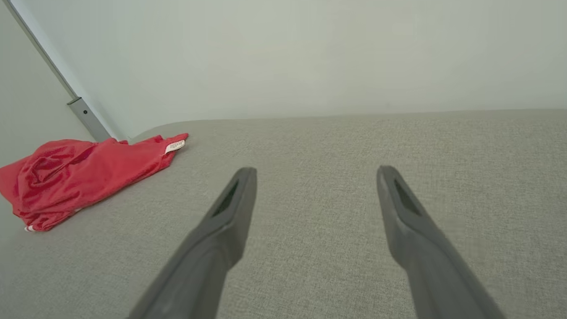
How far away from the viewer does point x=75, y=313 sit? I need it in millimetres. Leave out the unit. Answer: 299
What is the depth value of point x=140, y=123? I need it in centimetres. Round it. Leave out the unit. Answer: 97
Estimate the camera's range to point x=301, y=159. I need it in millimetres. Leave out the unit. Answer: 356
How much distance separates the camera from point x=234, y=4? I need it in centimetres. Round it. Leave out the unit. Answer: 57
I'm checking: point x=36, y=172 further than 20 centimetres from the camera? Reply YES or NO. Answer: YES
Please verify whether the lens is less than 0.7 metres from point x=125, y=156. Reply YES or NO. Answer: YES
